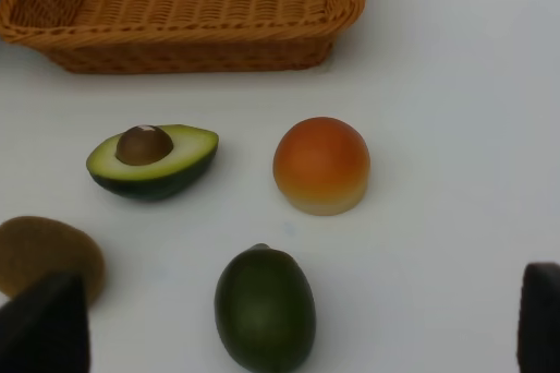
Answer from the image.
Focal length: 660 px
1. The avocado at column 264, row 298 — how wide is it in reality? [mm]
Best guess: 55 mm.
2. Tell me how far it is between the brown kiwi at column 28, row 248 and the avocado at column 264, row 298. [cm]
About 15.0 cm, straight-line.
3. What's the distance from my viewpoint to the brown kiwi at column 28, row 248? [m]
Its depth is about 0.399 m.
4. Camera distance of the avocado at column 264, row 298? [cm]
Around 35.4 cm.
